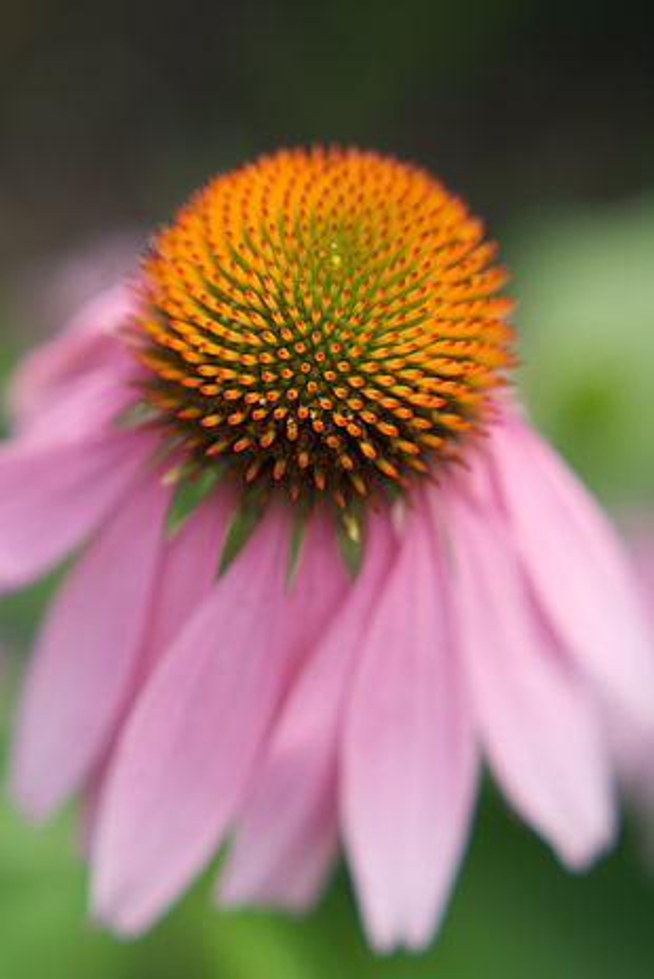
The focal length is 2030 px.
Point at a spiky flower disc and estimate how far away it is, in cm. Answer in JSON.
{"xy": [323, 323], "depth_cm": 17.5}
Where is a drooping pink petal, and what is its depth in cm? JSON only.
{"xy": [406, 747], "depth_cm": 17.4}
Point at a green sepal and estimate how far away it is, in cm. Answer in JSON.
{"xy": [296, 543], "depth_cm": 18.6}
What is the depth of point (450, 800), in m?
0.173
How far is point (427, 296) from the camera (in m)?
0.179
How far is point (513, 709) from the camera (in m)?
0.177
